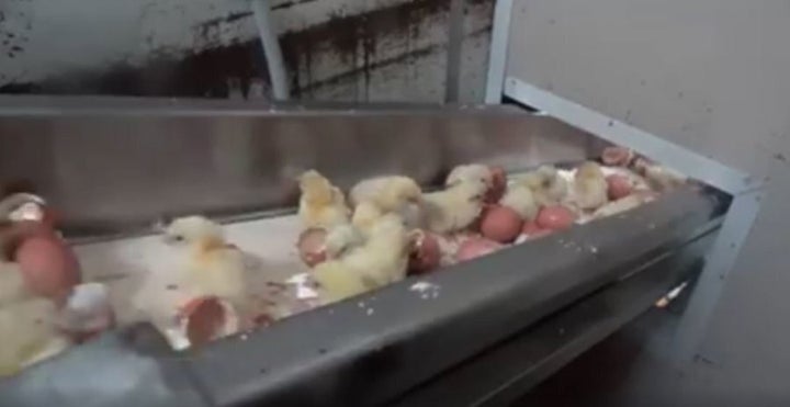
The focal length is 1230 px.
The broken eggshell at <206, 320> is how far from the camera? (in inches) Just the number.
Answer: 36.8
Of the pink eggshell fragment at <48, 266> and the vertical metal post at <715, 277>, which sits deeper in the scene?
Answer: vertical metal post
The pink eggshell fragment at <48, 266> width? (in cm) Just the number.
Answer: 4.3
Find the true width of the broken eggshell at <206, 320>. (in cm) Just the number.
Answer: 4.6
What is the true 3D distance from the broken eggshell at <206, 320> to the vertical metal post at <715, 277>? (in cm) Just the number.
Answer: 49.0
